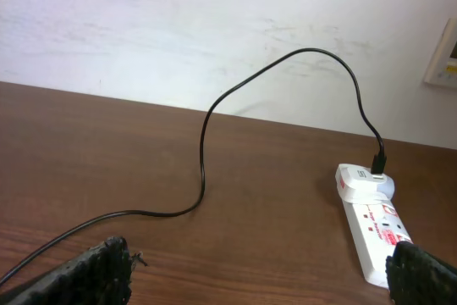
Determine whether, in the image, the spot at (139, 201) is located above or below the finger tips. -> Above
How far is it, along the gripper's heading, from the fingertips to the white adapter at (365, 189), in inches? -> 9.2 in
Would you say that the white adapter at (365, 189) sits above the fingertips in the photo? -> Yes
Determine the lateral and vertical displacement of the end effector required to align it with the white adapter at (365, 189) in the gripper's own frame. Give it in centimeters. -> Right by 13.2 cm and down by 12.2 cm
